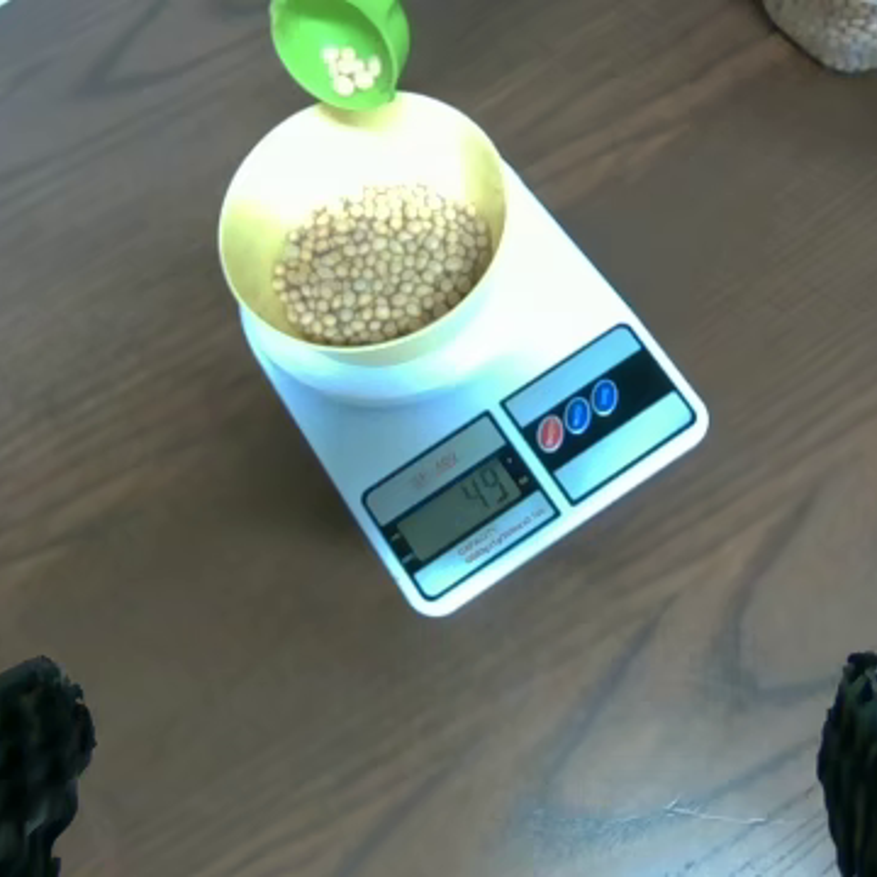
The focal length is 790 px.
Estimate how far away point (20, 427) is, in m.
0.395
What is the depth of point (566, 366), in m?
0.348
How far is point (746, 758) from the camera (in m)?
0.308
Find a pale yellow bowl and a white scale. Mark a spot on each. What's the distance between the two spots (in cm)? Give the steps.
Pale yellow bowl: at (327, 154), depth ≈ 34.6 cm
White scale: at (544, 412), depth ≈ 34.4 cm
Gap across the image ≈ 14.8 cm
Depth gap = 34.6 − 34.4 = 0.2 cm
Distance = √(gap across the image² + depth gap²) = √(14.8² + 0.2²) = 14.8 cm
